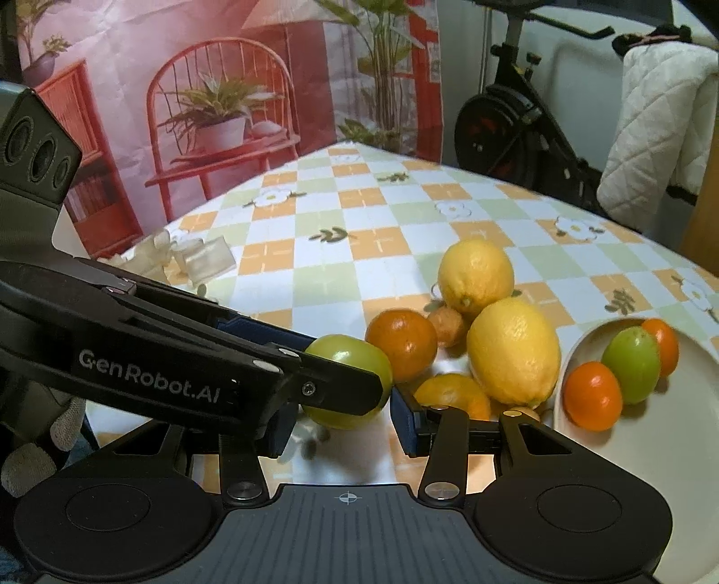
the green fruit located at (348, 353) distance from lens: 14.1 centimetres.
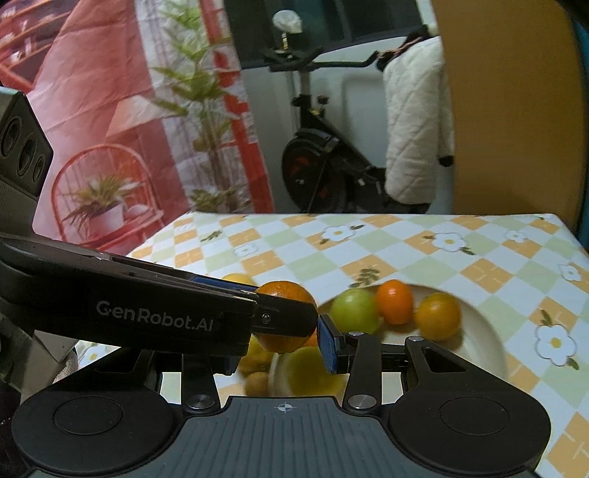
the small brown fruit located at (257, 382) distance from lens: 20.7 centimetres.
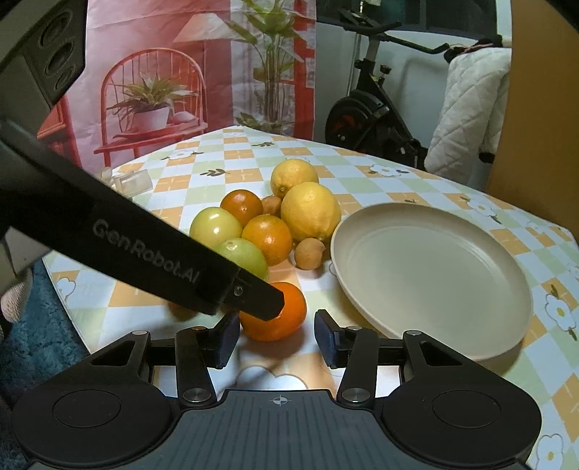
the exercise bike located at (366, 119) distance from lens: 112.4 centimetres.
